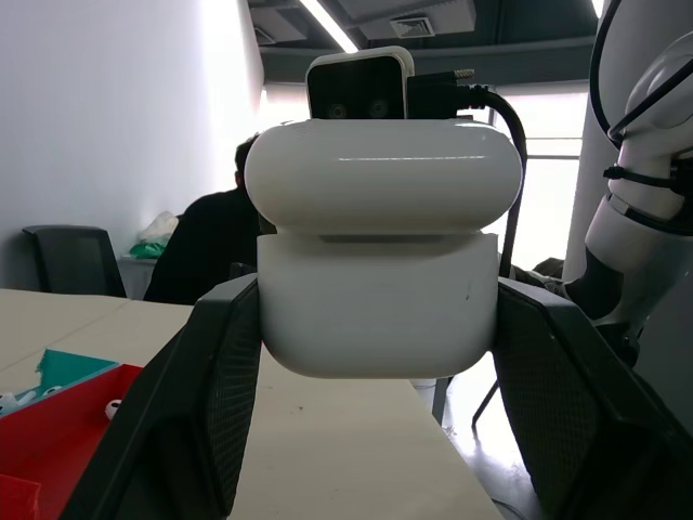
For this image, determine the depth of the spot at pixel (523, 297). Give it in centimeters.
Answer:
8.3 centimeters.
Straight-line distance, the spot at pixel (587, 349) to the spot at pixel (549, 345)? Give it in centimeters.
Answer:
0.6 centimeters.
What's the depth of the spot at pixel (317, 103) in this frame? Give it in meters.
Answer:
0.181 meters.
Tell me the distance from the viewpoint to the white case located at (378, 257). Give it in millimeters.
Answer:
84 millimeters.
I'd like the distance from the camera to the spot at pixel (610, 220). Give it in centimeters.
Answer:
30.1 centimeters.
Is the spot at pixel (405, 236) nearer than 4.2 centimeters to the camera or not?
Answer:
No.
